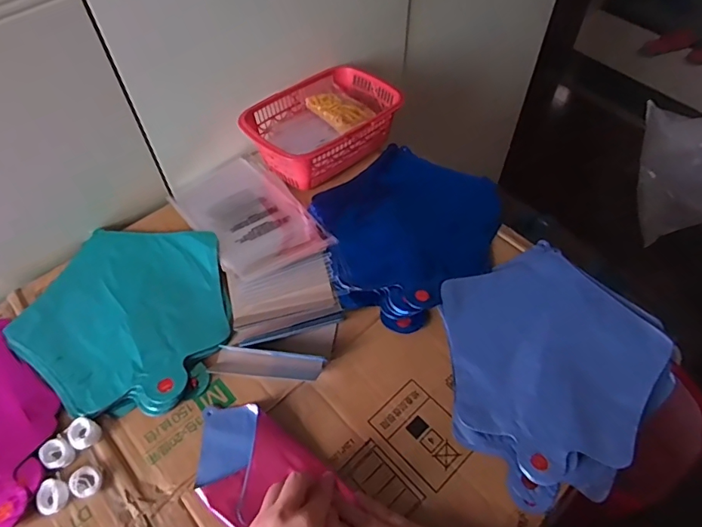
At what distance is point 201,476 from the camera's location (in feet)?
1.498

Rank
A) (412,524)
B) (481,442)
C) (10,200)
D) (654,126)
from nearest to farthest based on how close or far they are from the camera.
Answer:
(412,524) → (481,442) → (10,200) → (654,126)

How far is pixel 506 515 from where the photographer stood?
44.5 centimetres

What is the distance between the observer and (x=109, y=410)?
49.5 cm

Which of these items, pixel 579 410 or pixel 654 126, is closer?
pixel 579 410

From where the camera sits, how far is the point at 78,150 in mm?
636

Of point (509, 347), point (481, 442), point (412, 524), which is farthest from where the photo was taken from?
point (509, 347)

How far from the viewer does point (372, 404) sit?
0.499m

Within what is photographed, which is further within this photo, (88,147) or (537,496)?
(88,147)

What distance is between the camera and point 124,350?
0.528 metres

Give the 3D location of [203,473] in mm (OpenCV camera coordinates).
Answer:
(-139, 198, 458)

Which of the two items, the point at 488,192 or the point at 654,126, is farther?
the point at 654,126

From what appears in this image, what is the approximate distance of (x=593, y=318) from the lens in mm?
560

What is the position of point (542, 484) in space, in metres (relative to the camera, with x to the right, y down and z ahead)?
(0.177, 0.204, 0.449)

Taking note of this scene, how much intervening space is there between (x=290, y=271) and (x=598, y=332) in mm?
362

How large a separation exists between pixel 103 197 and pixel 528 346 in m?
0.576

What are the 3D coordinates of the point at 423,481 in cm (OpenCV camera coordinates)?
(6.8, 20.6, 45.9)

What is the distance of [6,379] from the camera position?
20.08 inches

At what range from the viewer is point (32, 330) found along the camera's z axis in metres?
0.547

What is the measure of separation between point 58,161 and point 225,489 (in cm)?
46.4

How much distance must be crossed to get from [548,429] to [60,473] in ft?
1.536

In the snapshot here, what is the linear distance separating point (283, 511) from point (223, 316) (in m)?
0.236

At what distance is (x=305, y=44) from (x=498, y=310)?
492 mm
